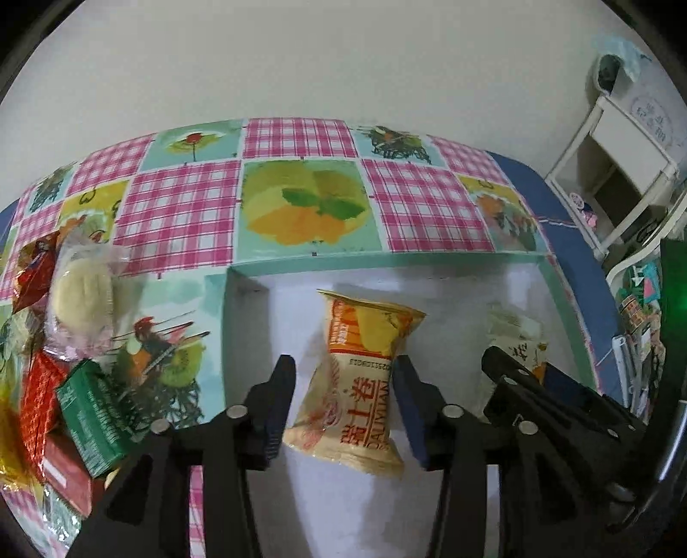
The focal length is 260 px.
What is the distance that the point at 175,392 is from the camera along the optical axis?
13.5cm

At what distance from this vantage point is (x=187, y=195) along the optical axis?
197 mm

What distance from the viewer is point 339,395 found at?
0.382 ft

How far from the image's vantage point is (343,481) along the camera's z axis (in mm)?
127

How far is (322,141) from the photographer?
0.839 feet

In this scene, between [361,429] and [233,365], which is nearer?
[361,429]

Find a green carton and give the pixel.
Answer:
(94, 412)

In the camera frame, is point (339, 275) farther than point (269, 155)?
No

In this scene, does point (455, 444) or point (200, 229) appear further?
point (200, 229)

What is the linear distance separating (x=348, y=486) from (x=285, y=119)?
1.194 ft

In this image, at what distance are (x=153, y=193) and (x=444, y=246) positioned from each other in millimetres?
281

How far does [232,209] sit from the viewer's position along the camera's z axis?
0.198 m

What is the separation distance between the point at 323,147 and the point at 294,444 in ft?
0.883

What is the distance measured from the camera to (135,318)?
0.149 metres

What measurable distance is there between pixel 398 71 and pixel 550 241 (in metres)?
0.307

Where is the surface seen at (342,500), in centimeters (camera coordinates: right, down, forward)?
(0.0, 12.1, 12.1)

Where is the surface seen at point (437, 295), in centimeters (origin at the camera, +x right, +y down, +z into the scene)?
(7.5, 0.0, 19.8)

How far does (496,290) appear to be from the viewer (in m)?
0.213
